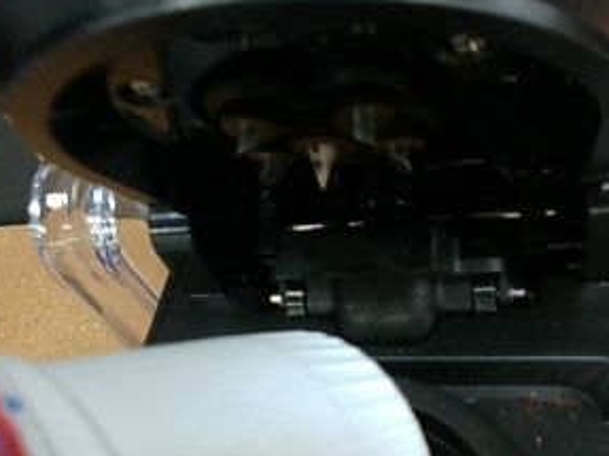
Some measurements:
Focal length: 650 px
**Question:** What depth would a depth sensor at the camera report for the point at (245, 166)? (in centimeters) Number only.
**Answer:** 15.2

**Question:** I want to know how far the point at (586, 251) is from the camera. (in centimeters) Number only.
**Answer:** 13.0

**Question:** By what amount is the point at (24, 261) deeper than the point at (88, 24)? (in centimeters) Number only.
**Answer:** 54.6

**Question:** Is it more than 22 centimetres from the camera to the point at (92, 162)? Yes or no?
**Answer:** no

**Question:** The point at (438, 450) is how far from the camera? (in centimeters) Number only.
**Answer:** 13.5

